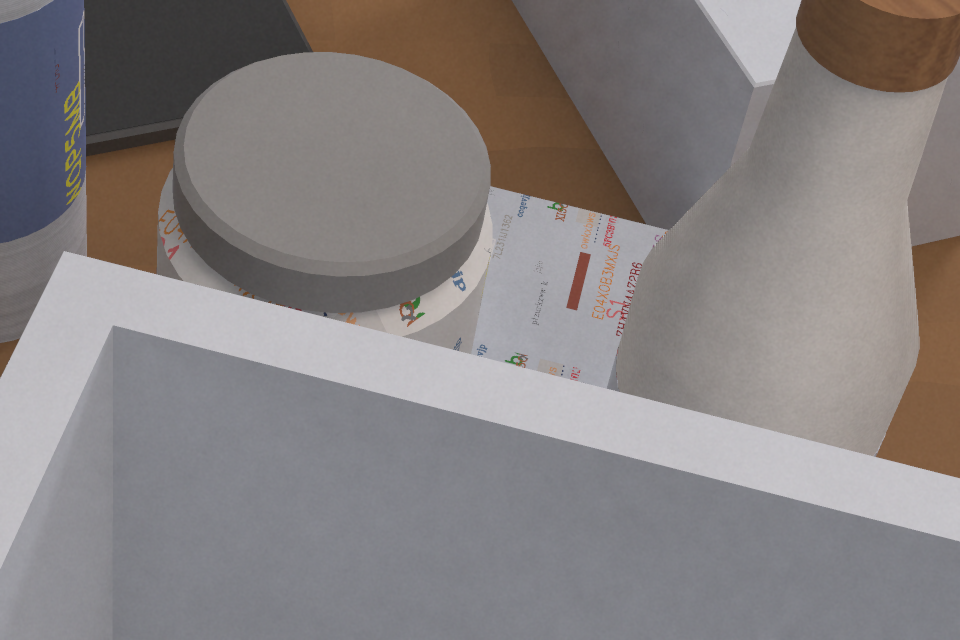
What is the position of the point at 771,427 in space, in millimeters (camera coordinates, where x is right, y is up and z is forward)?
(58, -21, 416)

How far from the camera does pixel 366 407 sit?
0.304 m

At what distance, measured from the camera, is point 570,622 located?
33.2 centimetres

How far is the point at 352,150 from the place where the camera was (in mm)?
437

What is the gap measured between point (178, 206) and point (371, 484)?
13.3cm

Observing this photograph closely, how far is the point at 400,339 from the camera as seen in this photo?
12.14 inches

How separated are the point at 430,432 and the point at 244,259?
12.3 cm

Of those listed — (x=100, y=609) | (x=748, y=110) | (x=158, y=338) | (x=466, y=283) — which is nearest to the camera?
(x=158, y=338)

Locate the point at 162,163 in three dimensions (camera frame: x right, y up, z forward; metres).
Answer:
(-0.096, 0.047, 0.634)

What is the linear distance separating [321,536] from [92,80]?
34.4cm

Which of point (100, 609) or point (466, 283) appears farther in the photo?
point (466, 283)

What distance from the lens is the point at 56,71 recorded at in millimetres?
522

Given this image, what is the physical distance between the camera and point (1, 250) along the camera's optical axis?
0.553m

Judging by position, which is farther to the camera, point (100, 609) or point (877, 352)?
point (877, 352)

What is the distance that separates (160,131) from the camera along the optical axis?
63.5 centimetres

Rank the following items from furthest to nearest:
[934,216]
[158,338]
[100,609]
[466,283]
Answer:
[934,216] → [466,283] → [100,609] → [158,338]

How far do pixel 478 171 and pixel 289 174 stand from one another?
4.0cm

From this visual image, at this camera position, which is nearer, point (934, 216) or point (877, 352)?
point (877, 352)

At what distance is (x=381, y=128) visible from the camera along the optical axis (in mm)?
442

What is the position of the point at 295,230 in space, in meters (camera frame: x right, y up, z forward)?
(-0.037, 0.018, 0.420)

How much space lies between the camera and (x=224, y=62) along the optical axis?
655 mm

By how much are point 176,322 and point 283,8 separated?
15.15 inches
